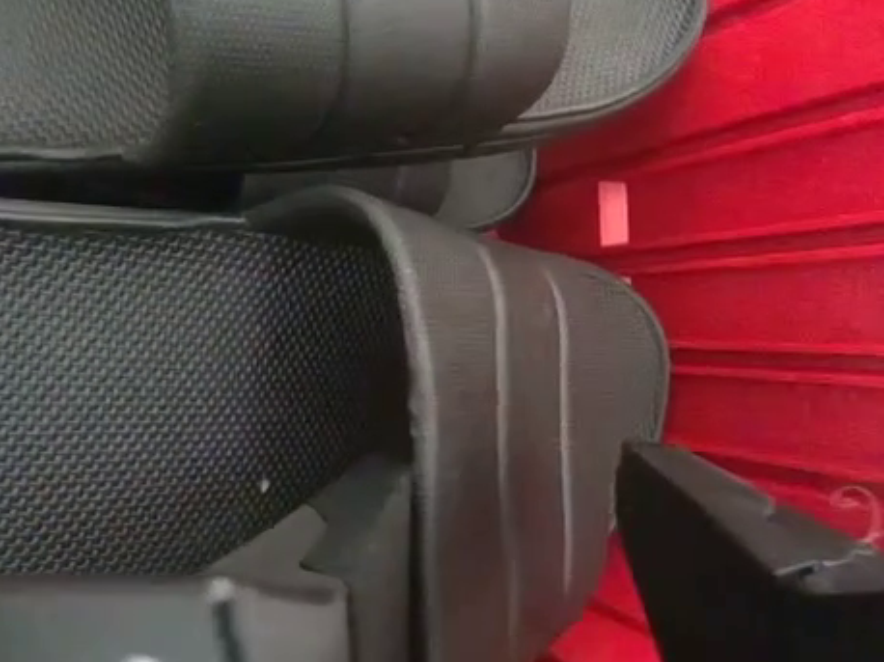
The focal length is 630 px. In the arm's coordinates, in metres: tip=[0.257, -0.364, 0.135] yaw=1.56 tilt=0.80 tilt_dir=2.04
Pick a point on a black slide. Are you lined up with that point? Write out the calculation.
Black slide: at (498, 433)
Going straight down, the gripper lands at: (514, 443)
Error right in the picture ≈ -0.004 m
Error up in the picture ≈ 0.003 m
Picture right, in the arm's axes = (cos(yaw), sin(yaw)) = (cos(1.56), sin(1.56)) = (0.011, 1.000)
Picture up, in the arm's axes = (-sin(yaw), cos(yaw)) = (-1.000, 0.011)
Move = error right · picture right + error up · picture up = -0.004 · (0.011, 1.000) + 0.003 · (-1.000, 0.011) = (-0.003, -0.004) m
Target = tip + move = (0.257, -0.364) + (-0.003, -0.004) = (0.254, -0.368) m
Length of the move = √((-0.003)² + (-0.004)²) = 0.005 m
Lined up (within 0.02 m)? 0.005 < 0.02, so yes
